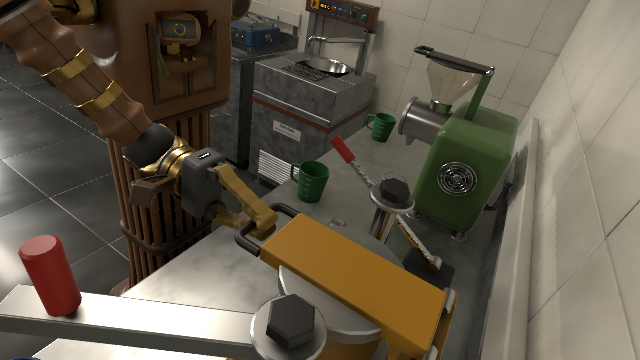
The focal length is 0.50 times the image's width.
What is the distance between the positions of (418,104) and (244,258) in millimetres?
705

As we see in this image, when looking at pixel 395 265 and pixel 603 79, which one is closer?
pixel 395 265

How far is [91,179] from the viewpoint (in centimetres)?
227.8

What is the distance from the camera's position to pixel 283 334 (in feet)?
0.77

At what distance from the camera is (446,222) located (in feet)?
3.27

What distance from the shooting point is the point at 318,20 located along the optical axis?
7.936 ft

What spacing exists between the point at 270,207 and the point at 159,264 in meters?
0.86

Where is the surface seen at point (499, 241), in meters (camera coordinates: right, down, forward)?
(0.486, 0.167, 0.895)

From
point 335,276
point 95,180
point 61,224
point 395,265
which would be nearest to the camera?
point 335,276

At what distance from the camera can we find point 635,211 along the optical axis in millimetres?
374

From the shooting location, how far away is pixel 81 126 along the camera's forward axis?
2797 mm

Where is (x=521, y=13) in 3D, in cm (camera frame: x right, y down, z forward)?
(110.0, -90.9, 180.2)

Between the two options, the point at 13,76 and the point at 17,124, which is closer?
the point at 17,124

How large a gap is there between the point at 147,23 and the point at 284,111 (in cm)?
143.6

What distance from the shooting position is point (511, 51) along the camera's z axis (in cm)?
189.4

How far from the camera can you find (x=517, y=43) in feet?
6.12

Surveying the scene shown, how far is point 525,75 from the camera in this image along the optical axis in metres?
1.91

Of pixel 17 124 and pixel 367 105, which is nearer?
pixel 367 105

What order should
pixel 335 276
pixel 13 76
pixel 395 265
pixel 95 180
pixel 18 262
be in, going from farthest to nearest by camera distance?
pixel 13 76 > pixel 95 180 > pixel 18 262 > pixel 395 265 > pixel 335 276

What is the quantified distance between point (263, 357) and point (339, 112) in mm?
1857

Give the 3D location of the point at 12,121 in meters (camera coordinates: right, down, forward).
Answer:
(-2.498, -0.475, 2.681)

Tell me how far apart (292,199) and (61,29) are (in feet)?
2.41

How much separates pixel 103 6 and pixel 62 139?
2.55 m
